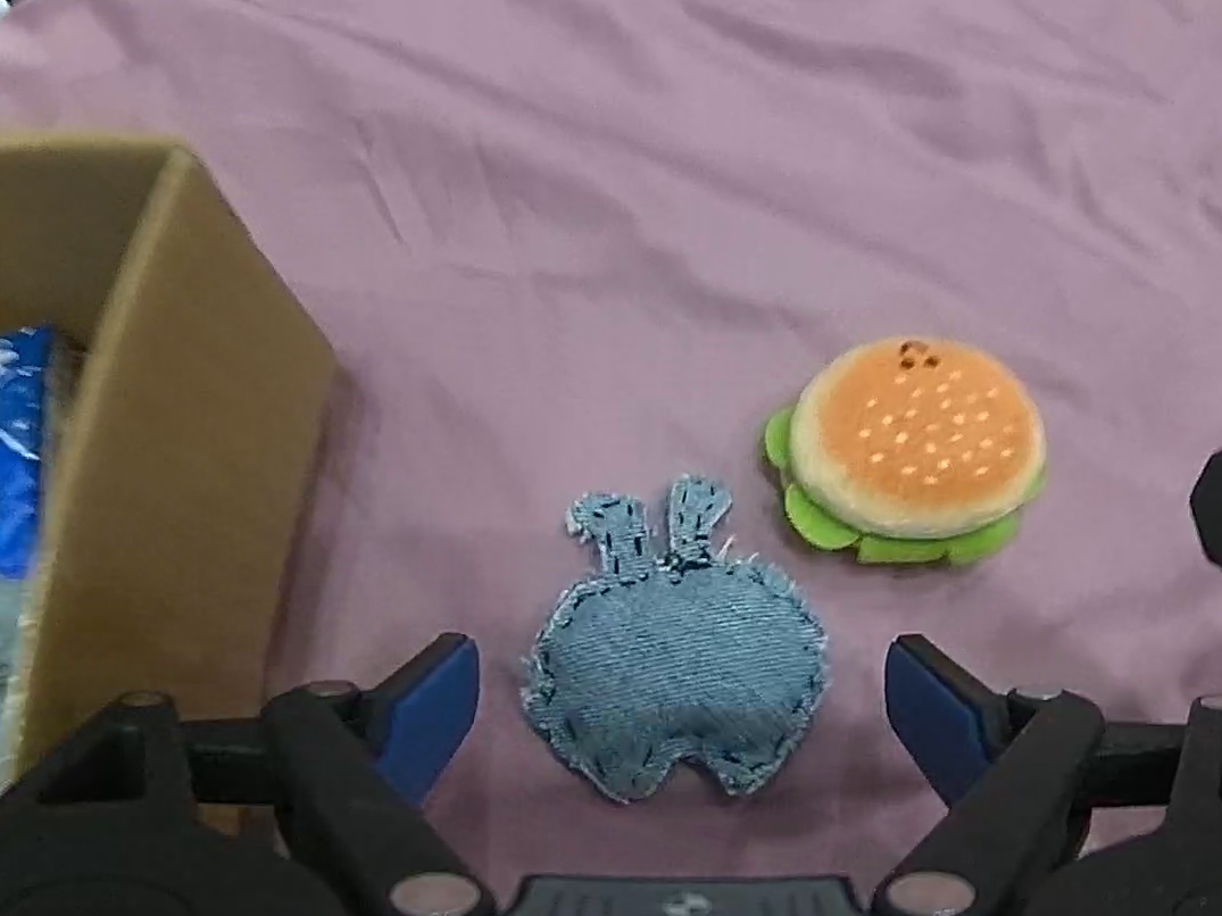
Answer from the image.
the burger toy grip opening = 2.5 inches
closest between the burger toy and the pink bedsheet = The burger toy
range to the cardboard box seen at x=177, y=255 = 4.4 inches
